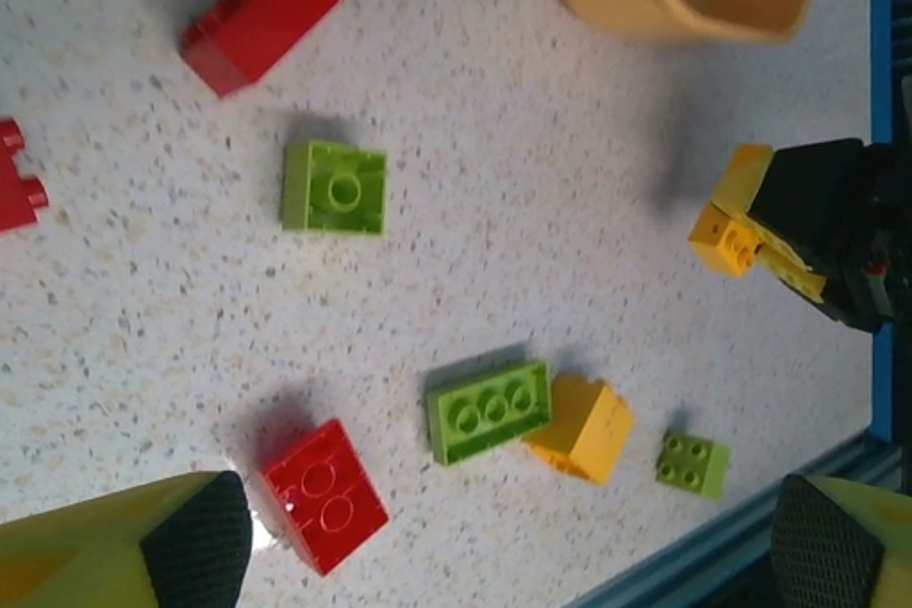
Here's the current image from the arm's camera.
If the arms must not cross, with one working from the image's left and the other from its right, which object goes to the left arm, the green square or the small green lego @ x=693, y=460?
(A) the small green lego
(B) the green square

B

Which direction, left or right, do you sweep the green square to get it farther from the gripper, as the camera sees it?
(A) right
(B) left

B

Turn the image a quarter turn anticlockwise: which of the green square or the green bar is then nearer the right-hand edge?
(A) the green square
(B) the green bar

B

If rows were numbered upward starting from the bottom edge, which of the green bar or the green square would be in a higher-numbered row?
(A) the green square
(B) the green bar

A

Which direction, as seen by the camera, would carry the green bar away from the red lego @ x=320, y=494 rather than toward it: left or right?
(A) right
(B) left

A

